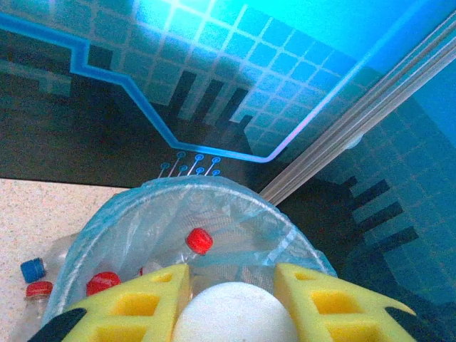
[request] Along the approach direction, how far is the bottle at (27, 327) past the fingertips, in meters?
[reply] 0.173 m more.
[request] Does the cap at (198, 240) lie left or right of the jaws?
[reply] Hmm, left.
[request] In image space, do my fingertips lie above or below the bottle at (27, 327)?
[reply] The fingertips appear above the bottle at (27, 327) in the photo.
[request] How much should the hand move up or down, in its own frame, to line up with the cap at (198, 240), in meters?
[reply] It's 0.139 m down in the gripper's frame.
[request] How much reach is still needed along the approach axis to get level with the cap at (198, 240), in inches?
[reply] I'd say 7.4 in.
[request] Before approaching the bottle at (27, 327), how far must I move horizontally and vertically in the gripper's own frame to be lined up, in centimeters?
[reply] You'd move 27.3 cm left and 27.8 cm down.
